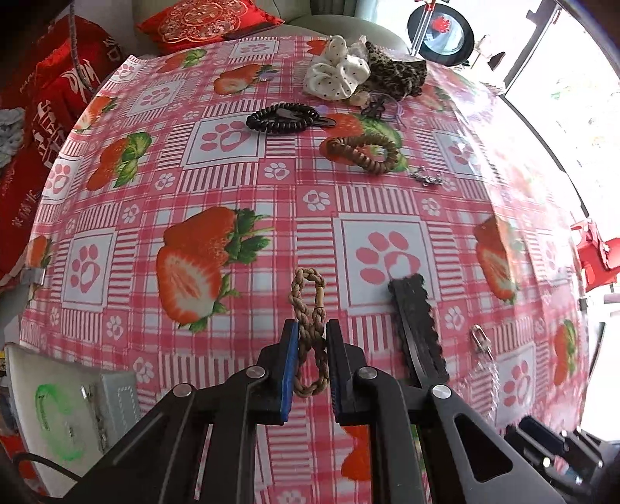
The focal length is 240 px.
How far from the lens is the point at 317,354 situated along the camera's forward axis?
12.2cm

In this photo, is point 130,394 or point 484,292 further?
point 484,292

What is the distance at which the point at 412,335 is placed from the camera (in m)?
0.141

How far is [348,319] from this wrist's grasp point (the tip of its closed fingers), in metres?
0.028

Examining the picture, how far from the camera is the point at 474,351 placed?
0.145 meters

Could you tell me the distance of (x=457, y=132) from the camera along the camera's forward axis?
223 mm

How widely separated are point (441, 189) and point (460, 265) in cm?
7.3

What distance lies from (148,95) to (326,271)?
1.133 ft

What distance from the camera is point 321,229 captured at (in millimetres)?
163

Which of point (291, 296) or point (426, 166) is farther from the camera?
point (426, 166)

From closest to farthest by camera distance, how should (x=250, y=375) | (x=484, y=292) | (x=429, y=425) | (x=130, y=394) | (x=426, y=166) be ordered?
1. (x=429, y=425)
2. (x=250, y=375)
3. (x=130, y=394)
4. (x=484, y=292)
5. (x=426, y=166)

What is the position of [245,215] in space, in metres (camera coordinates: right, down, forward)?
(-0.047, -0.035, 0.161)

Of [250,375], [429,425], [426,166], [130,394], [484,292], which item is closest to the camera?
[429,425]

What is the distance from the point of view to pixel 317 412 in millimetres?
127

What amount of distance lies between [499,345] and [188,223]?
26.6 cm

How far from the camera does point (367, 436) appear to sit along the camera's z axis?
0.123 meters

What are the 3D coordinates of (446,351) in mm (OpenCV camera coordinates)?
(96, 62, 144)

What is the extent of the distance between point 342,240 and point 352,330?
0.197 ft

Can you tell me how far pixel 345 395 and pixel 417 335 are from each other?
91 mm

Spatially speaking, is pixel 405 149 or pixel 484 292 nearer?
pixel 484 292

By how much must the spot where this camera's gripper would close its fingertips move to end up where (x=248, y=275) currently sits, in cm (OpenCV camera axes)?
(-4.1, -2.8, 1.9)

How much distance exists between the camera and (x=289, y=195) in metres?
0.170

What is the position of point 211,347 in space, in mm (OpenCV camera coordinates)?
(-63, 51, 133)

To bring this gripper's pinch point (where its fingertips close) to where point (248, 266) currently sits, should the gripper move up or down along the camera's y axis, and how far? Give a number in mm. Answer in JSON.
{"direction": "up", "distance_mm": 34}

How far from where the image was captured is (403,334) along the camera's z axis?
14.3 centimetres

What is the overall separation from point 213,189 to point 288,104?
0.111m

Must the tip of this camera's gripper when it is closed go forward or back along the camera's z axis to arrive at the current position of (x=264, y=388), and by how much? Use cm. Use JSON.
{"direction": "back", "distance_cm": 5.6}
